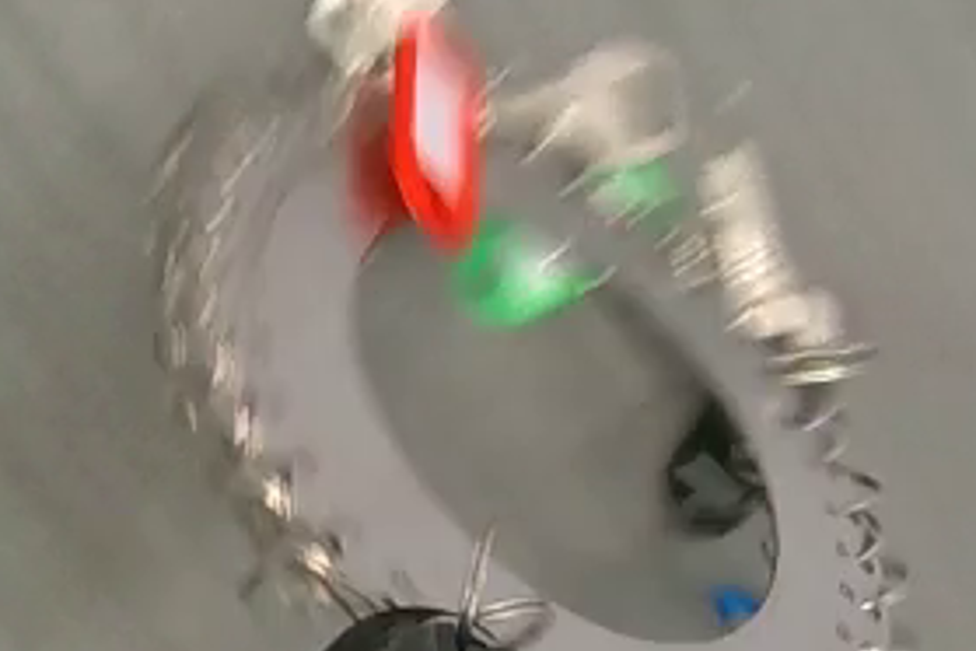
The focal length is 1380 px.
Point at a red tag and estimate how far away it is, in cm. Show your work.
Location: (439, 78)
Edges: (390, 134), (477, 134)
Apparent span = 477 - 390 = 87 px
Real span: about 1.5 cm
Depth = focal length * real span / apparent span = 1380 * 1.5 / 87 = 23.8 cm
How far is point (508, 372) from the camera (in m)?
0.268
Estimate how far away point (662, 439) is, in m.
0.281
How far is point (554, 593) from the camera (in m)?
0.273
